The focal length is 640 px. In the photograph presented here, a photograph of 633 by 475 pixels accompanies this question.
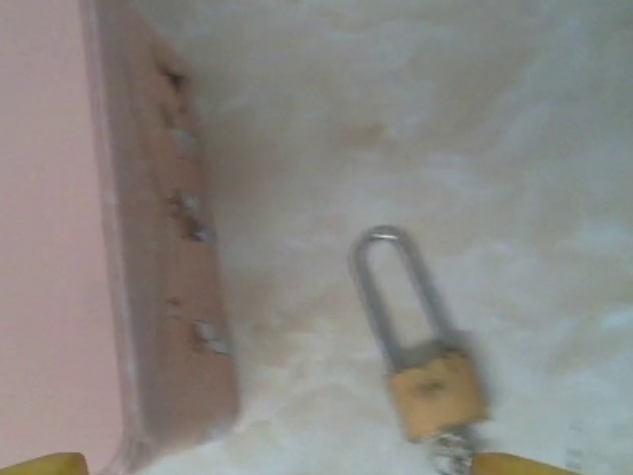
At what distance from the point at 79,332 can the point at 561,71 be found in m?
0.200

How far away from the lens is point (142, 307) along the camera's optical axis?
0.628 feet

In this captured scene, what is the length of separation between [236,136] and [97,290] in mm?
115

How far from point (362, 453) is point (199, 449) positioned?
0.067 metres

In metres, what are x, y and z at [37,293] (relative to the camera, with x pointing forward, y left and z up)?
(0.188, 0.085, -0.017)

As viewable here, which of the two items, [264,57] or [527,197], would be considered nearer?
[527,197]

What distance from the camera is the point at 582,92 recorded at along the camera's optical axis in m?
0.249

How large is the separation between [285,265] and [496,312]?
84 millimetres

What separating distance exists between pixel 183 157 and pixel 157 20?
0.086 m

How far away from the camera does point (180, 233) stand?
234 mm

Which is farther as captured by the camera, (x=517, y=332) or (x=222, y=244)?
(x=222, y=244)

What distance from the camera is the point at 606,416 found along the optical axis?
22.7 cm

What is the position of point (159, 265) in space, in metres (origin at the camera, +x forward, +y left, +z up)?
(0.210, 0.053, -0.009)

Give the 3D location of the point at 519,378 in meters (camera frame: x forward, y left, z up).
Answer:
(0.235, -0.073, -0.051)

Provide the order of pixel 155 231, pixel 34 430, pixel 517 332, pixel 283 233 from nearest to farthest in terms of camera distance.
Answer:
pixel 34 430 → pixel 155 231 → pixel 517 332 → pixel 283 233

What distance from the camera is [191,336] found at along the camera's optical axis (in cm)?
22.3

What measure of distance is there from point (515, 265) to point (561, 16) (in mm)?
100

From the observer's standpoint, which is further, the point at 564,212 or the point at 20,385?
the point at 564,212

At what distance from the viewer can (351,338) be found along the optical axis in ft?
0.824

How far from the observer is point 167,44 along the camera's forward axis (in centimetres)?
27.0

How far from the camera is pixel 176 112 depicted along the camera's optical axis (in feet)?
0.856

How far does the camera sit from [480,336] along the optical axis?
9.47 inches

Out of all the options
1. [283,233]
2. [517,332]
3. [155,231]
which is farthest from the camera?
[283,233]
